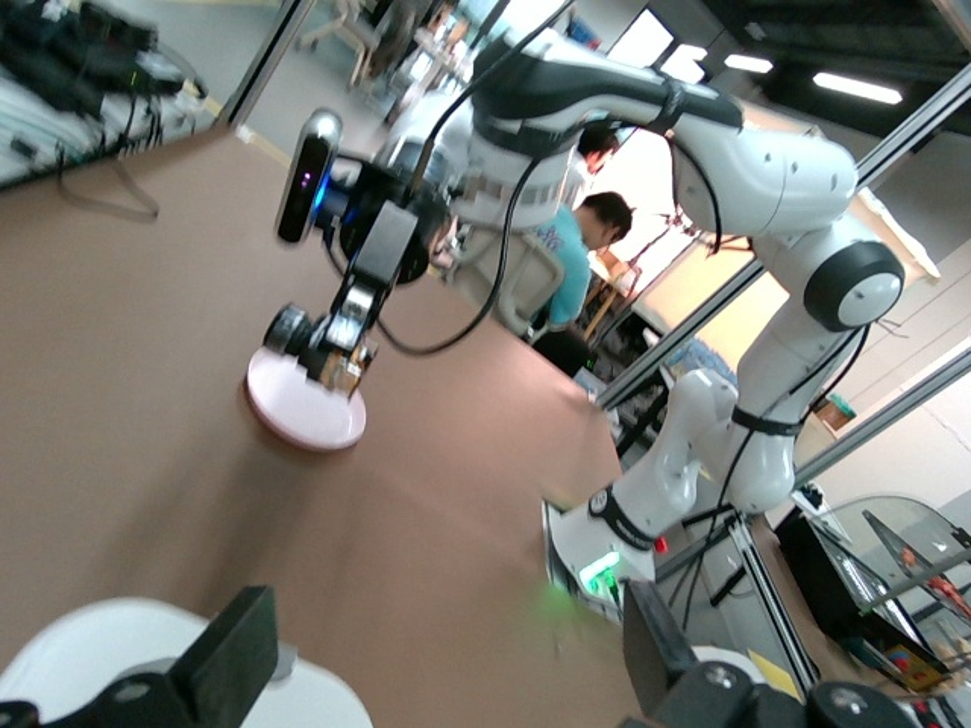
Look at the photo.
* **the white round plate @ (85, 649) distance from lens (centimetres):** 34.1
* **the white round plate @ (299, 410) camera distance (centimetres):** 81.1
